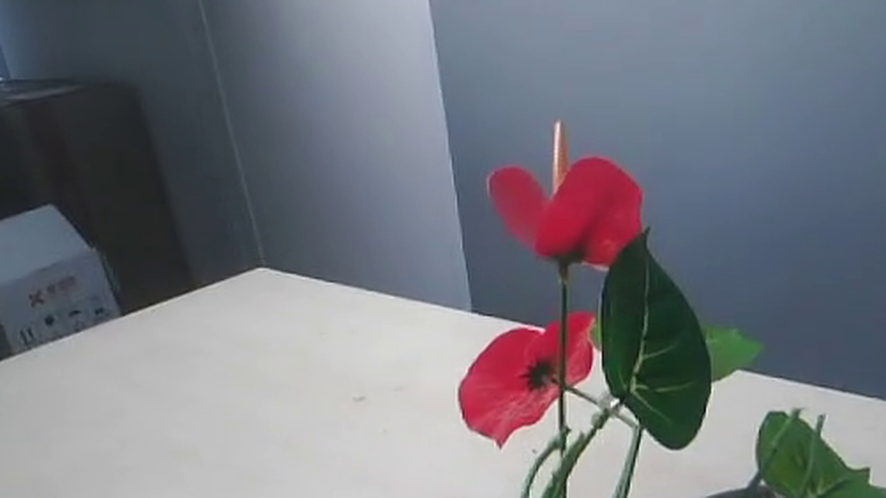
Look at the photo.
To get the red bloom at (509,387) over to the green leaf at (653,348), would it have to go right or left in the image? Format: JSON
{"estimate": "right"}
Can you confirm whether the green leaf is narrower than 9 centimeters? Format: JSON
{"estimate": true}
